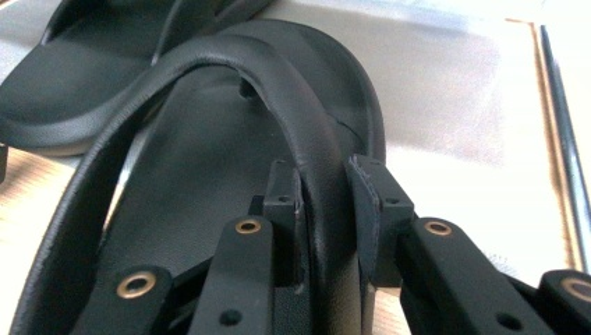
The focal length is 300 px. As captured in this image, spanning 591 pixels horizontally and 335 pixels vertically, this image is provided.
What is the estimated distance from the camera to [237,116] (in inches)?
5.81

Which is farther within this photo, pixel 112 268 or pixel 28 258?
pixel 28 258

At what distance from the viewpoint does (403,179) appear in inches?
6.46

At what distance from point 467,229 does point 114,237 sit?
0.16 m

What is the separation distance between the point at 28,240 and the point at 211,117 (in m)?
0.11

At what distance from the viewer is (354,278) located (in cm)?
8.7

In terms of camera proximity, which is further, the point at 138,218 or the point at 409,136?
the point at 409,136

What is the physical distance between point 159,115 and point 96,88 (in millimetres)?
40

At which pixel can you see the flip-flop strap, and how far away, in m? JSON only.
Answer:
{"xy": [293, 105], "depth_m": 0.091}

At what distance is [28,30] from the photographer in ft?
0.82

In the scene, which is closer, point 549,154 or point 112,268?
point 112,268

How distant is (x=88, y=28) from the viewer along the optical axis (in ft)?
0.65

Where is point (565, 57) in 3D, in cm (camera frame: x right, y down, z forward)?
(20.4, -8.2, 22.8)

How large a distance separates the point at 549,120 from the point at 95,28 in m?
0.30

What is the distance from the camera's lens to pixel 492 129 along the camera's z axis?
0.612ft

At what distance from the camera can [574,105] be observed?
0.20m

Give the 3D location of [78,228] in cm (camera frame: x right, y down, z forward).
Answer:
(-7.7, 2.2, 10.7)

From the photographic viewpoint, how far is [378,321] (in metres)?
0.13
